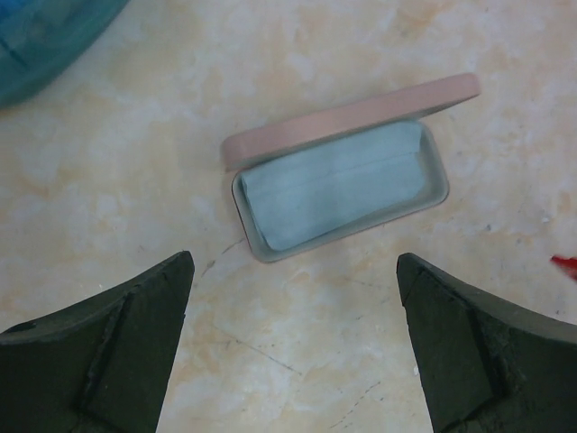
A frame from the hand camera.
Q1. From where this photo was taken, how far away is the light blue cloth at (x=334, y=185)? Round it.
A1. 27 centimeters

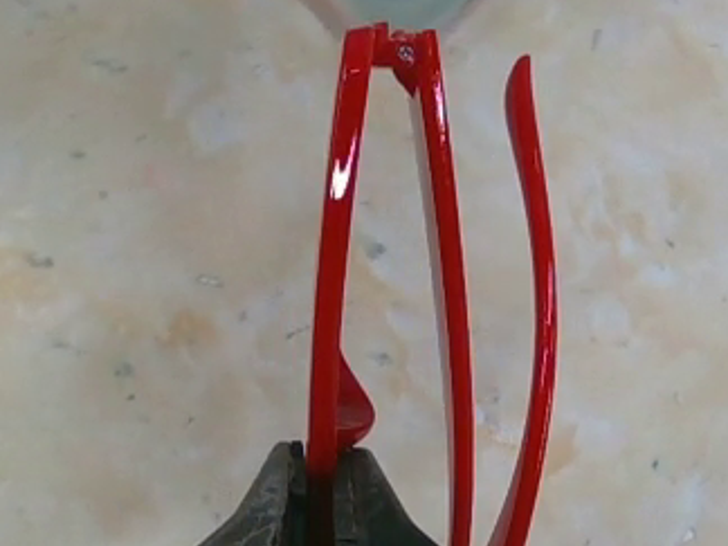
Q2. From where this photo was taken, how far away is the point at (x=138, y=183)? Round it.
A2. 23 centimeters

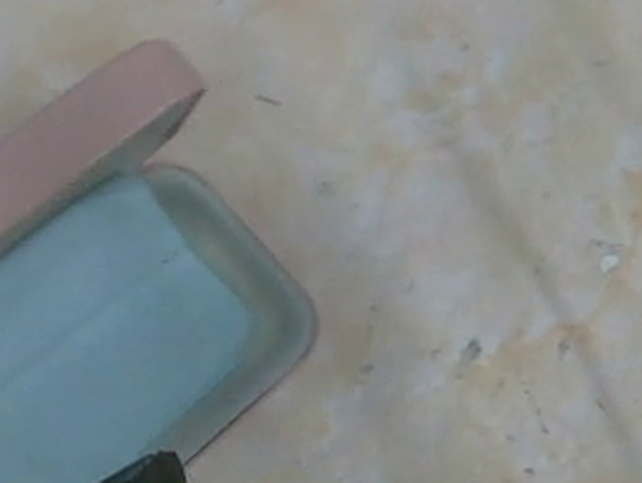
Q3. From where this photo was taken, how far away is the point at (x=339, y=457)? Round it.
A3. 27 centimeters

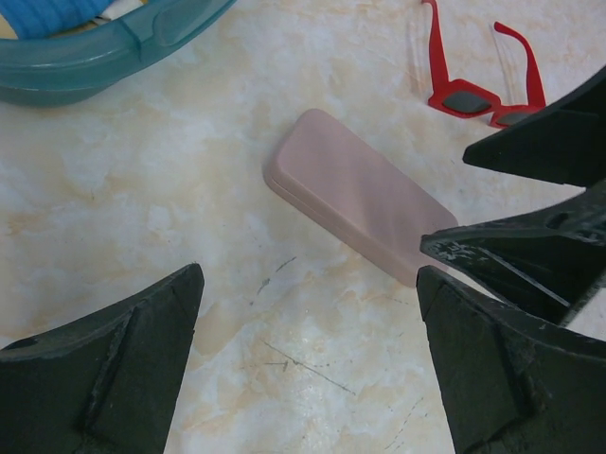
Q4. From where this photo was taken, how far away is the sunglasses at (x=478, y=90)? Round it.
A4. 34 centimeters

